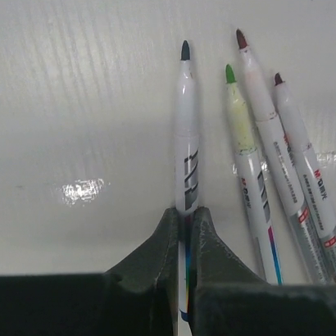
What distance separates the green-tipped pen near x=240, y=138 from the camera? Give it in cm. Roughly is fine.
13 centimetres
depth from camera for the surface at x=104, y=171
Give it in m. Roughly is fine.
0.14 metres
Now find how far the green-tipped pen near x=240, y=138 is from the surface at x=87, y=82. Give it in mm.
65 millimetres
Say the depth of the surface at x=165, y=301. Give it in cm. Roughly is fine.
7 centimetres
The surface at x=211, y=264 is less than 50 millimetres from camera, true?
no
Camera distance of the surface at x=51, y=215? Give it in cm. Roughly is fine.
15 centimetres
